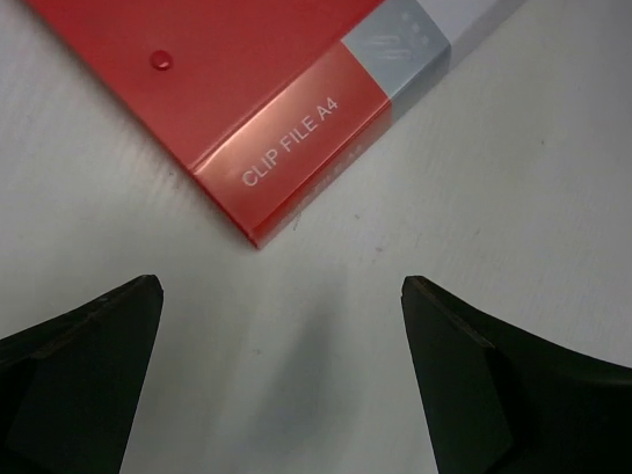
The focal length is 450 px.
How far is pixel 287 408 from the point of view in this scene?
205mm

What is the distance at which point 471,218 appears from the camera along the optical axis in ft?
0.77

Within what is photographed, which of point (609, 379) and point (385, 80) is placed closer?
point (609, 379)

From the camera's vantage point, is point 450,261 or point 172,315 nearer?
point 172,315

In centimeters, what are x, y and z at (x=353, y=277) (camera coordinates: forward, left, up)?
(21.5, -1.7, -1.9)

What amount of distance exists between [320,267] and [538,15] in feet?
0.62

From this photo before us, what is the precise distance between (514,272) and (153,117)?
199mm

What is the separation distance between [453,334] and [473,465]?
0.03 meters

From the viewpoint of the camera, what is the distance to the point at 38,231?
17.1cm

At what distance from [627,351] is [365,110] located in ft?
0.74

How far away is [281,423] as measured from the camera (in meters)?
0.20

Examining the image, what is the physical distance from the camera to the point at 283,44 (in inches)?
7.42

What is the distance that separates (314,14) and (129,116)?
9.1cm

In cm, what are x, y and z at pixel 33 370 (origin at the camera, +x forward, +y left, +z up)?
(7.7, 5.1, -2.4)

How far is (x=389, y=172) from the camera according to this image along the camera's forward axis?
0.22 metres

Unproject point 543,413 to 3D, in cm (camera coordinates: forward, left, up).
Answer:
(6.5, -3.3, -2.5)

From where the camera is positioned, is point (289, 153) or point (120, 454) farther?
point (289, 153)

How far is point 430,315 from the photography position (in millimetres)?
119

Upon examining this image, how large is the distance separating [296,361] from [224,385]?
1.34 inches

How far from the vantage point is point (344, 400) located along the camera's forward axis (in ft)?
0.70

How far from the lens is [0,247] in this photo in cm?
16.7

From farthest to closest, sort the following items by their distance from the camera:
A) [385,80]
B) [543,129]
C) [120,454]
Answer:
[543,129] → [385,80] → [120,454]

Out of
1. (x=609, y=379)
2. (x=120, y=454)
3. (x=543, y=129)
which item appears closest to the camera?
(x=609, y=379)
